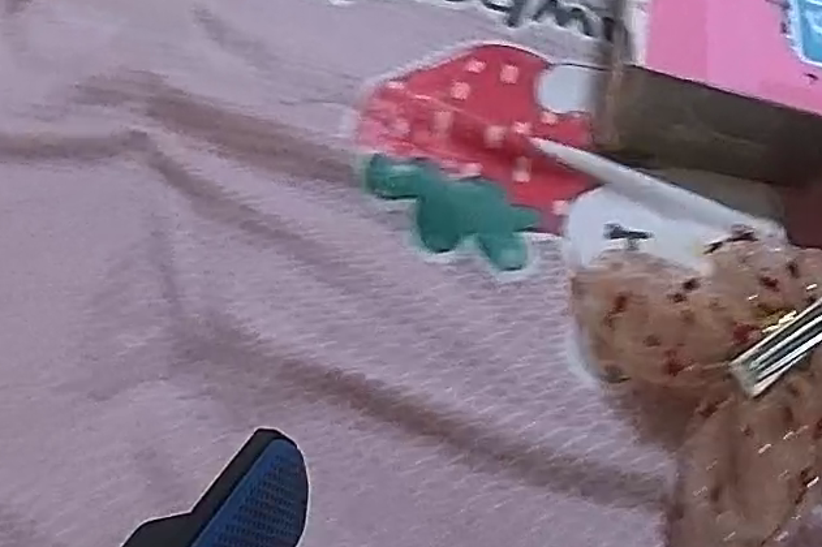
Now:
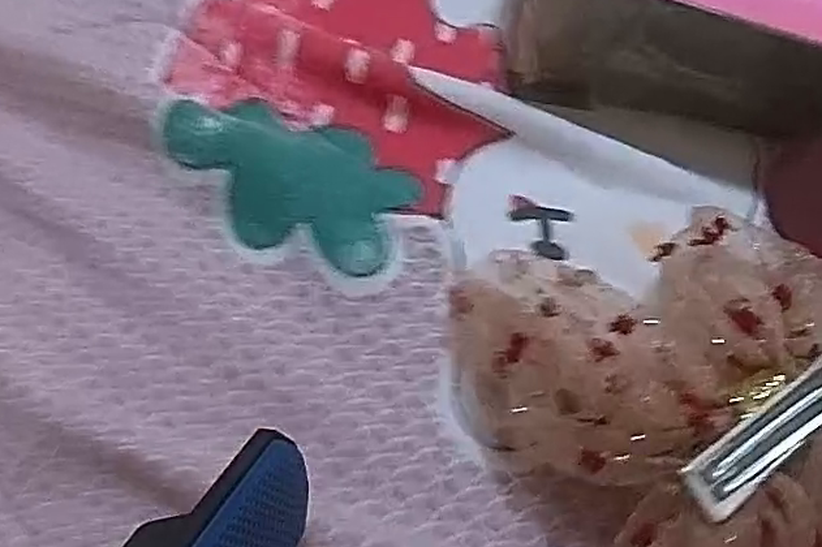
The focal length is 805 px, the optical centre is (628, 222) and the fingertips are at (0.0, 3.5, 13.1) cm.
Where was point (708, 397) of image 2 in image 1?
[746, 324]
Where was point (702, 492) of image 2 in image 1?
[743, 377]
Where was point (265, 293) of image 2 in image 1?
[444, 280]
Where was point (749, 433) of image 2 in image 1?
[772, 343]
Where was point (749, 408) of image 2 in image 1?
[771, 328]
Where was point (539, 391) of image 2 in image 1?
[635, 333]
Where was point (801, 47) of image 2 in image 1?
[808, 118]
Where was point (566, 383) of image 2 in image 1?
[652, 327]
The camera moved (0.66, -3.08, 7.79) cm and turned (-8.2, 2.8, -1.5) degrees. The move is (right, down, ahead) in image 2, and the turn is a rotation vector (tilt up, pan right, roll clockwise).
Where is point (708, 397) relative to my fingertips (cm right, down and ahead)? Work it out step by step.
Match in image 1: (746, 324)
Lens distortion: small
With the camera's turn undone = (746, 324) rotated by (8.2, -2.8, 1.5) degrees = (704, 210)
Parallax in y = 210 − 397 = -187 px
Pixels from centre = 210 − 222 = -12 px
Depth = (focal length × move down − pixels from centre × move ahead) / parallax = (805 × (-3.08) − (-12) × 7.79) / (-187) = (-2479.4 − (-93.48)) / (-187) = -2385.92 / (-187) = 12.8 cm
Right of the camera = (x − centre x) × depth / focal length = (708 − 628) × 12.8 / 805 = 1.3 cm
Down from the camera = (y − centre y) × depth / focal length = (397 − 222) × 12.8 / 805 = 2.8 cm
Offset = (right, down, depth) − fingertips = (1.3, 2.8, 12.8) − (0.0, 3.5, 13.1) = (1.3, -0.7, -0.3) cm
Between the fingers? yes
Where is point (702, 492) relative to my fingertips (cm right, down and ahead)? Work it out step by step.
Match in image 1: (743, 377)
Lens distortion: small
With the camera's turn undone = (743, 377) rotated by (8.2, -2.8, 1.5) degrees = (699, 262)
Parallax in y = 262 − 492 = -230 px
Pixels from centre = 262 − 222 = 40 px
Depth = (focal length × move down − pixels from centre × move ahead) / parallax = (805 × (-3.08) − 40 × 7.79) / (-230) = (-2479.4 − 311.6) / (-230) = -2791 / (-230) = 12.1 cm
Right of the camera ≈ 1.2 cm
Down from the camera ≈ 4.3 cm
Offset = (right, down, depth) − fingertips = (1.2, 4.3, 12.1) − (0.0, 3.5, 13.1) = (1.2, 0.8, -1.0) cm
Between the fingers? yes
